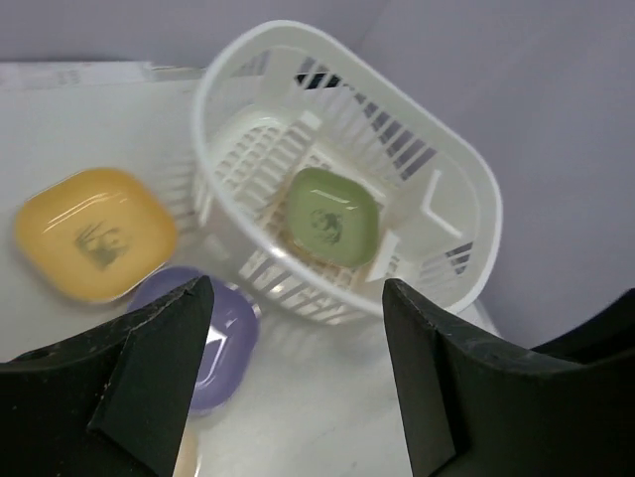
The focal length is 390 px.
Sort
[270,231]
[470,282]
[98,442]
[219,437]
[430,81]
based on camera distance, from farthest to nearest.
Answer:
1. [430,81]
2. [270,231]
3. [470,282]
4. [219,437]
5. [98,442]

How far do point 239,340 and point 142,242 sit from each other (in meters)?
0.164

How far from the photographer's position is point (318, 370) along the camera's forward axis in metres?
0.500

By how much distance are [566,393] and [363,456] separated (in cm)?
50.3

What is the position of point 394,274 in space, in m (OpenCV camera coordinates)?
(0.131, 0.050, 0.606)

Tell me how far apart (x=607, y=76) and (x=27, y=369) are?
630 mm

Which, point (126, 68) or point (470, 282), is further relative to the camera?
point (126, 68)

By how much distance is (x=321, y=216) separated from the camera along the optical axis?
1.865ft

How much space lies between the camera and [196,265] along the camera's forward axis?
1.587ft

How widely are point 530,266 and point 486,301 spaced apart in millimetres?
112

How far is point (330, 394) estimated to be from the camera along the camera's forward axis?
0.494m

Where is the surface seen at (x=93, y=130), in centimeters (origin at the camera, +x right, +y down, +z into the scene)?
(-27.8, -14.3, 49.6)

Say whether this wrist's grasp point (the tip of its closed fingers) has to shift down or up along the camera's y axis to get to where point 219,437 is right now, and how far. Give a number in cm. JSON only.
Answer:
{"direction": "down", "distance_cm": 19.6}

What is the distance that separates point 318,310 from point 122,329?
387 mm

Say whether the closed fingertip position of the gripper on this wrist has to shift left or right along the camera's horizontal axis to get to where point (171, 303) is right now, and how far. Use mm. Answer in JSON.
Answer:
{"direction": "left", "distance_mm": 35}

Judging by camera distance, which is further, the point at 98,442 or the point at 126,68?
the point at 126,68

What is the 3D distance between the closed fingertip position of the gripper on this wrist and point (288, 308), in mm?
358

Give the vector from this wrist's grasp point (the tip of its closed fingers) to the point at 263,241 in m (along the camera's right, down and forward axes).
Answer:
(-0.037, -0.017, 0.206)

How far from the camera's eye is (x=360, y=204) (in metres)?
0.588

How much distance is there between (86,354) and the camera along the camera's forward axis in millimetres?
77

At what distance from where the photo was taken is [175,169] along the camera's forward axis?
1.713ft

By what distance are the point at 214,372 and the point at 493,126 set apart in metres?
0.540

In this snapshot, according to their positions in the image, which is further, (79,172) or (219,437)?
(79,172)

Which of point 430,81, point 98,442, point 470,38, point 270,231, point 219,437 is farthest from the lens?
point 430,81

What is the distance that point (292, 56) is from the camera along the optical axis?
0.532m

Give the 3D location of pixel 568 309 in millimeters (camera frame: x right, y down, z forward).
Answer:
(401, 104, 599)

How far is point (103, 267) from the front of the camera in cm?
43.6
